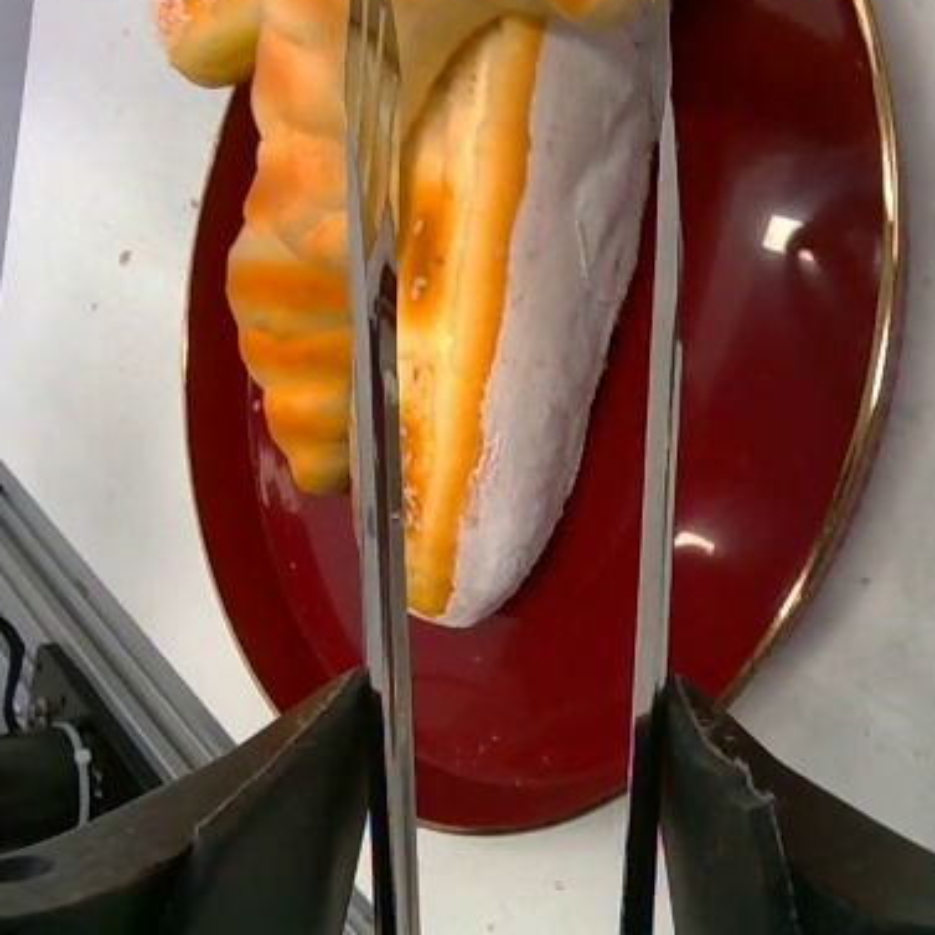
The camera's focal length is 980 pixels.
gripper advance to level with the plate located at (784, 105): 5.8 inches
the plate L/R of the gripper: right
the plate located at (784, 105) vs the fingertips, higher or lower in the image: higher
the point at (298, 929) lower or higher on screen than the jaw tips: lower
